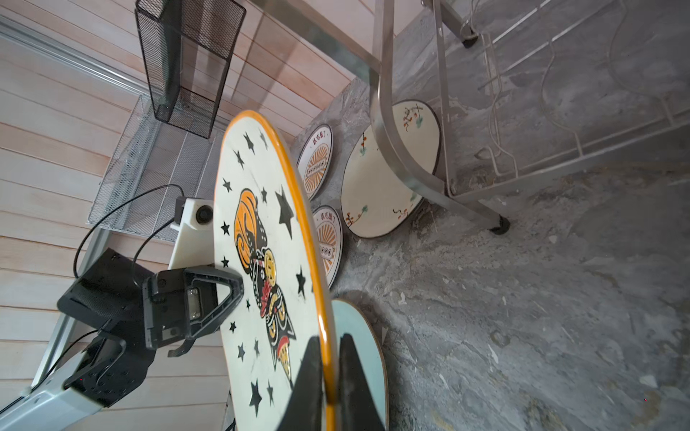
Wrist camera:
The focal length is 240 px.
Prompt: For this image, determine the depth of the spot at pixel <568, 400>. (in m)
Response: 0.157 m

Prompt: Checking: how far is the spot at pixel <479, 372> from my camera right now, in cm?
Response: 20.2 cm

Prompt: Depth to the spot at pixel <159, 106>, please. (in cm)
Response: 57.8 cm

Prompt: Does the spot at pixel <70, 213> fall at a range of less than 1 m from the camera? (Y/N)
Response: Y

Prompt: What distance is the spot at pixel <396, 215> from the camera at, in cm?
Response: 31.8 cm

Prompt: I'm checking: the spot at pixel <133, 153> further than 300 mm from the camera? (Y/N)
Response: Y

